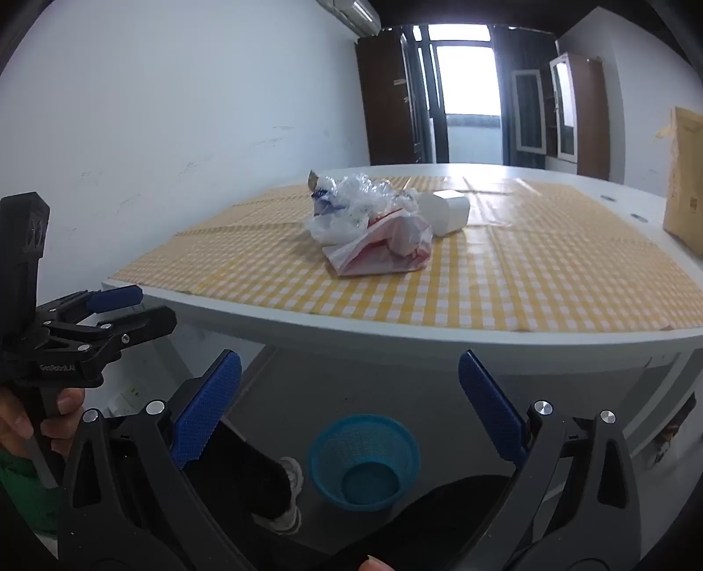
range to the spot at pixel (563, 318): 18.9 centimeters.
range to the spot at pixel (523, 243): 33.0 centimeters.
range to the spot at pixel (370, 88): 210.5 centimeters.
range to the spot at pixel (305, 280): 31.9 centimeters.
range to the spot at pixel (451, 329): 21.1 centimeters.
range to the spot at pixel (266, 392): 104.2 centimeters.
